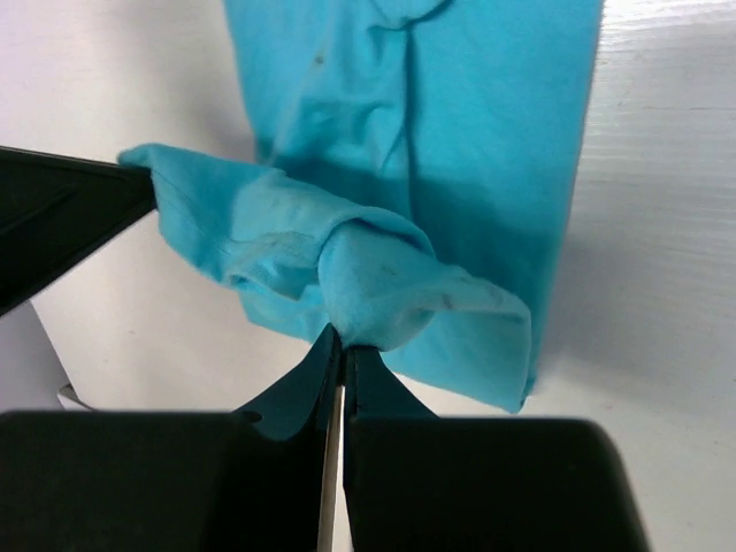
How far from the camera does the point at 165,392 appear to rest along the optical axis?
50.8 centimetres

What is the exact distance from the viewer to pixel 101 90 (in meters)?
0.320

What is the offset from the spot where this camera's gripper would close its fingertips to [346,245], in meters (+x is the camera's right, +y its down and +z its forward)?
(-0.001, -0.030, 0.010)

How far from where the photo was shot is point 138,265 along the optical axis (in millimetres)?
406

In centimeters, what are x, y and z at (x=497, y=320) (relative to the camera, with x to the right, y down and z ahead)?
(6.3, 1.8, 22.0)

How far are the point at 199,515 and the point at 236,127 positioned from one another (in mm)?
271

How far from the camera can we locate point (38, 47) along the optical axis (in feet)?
1.103

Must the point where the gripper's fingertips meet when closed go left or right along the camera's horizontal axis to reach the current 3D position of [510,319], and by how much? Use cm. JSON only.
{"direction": "right", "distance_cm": 7.4}

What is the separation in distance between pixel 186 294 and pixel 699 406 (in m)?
0.360

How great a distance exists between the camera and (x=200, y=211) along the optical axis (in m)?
0.190

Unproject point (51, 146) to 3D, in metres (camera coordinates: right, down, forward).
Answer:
(-0.280, -0.120, 0.393)

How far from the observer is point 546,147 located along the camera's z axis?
182 millimetres

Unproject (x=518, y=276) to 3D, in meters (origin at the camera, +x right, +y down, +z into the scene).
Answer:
(0.071, -0.003, 0.214)

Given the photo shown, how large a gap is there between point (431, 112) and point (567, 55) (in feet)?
0.190

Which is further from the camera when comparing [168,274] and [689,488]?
[168,274]

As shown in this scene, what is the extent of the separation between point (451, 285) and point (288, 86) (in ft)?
0.474

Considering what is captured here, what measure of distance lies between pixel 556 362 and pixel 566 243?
6.6cm

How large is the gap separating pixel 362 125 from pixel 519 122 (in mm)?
74

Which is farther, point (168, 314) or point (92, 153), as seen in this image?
point (168, 314)

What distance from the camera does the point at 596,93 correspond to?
0.549 ft

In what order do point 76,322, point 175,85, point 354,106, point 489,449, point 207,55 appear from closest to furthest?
1. point 489,449
2. point 354,106
3. point 207,55
4. point 175,85
5. point 76,322

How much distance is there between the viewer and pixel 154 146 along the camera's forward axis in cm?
19.2

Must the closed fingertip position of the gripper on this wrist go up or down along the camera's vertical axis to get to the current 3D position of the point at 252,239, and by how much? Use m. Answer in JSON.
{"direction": "up", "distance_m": 0.035}

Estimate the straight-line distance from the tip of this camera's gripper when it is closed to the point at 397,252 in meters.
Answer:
0.035

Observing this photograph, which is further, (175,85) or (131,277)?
(131,277)

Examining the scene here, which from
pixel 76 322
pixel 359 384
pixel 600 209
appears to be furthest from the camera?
pixel 76 322

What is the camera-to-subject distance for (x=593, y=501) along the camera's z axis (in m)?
0.030
